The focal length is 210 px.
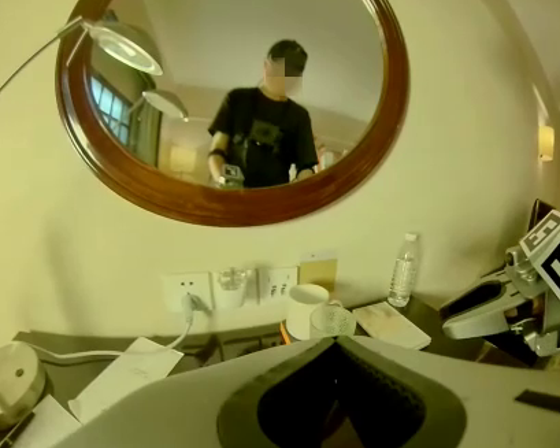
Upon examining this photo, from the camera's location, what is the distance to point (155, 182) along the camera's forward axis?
347 mm

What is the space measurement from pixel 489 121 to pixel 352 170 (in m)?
0.870

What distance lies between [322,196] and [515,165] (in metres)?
1.404

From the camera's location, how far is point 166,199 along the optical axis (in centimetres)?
35.5

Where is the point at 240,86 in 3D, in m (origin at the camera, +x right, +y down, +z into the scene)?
(-0.086, -0.262, 0.370)

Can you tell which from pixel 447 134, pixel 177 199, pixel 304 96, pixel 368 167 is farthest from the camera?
pixel 447 134

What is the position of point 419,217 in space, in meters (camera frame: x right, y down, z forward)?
(0.433, -0.026, 0.551)

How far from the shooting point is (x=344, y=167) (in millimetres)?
431

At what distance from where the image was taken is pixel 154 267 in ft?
1.297

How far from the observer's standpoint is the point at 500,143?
642mm

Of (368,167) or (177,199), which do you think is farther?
(368,167)

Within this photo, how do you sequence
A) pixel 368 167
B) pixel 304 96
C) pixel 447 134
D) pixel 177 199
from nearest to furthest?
1. pixel 177 199
2. pixel 304 96
3. pixel 368 167
4. pixel 447 134

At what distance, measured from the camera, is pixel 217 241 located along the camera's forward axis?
1.374 feet

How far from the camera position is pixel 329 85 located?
0.403 m

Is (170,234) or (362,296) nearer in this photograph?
(170,234)

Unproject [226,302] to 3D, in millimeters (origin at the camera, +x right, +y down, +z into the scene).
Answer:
(-104, 144, 382)

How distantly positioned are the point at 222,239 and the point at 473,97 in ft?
3.393

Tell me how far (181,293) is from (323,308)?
28.6cm

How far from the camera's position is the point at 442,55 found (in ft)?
1.508

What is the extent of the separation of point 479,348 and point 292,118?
678mm

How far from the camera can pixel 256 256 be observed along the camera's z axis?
0.445 m

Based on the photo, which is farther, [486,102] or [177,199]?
[486,102]

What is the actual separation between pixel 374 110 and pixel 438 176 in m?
0.332
